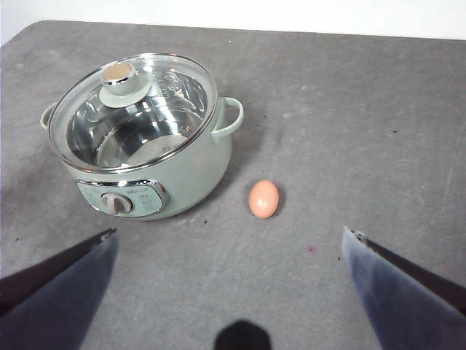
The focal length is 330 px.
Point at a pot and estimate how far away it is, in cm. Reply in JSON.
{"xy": [145, 168], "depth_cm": 39.5}
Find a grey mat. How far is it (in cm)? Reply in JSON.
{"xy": [365, 109], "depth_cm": 58.2}
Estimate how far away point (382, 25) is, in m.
0.693
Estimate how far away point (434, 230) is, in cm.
43.7
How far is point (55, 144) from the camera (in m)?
0.438
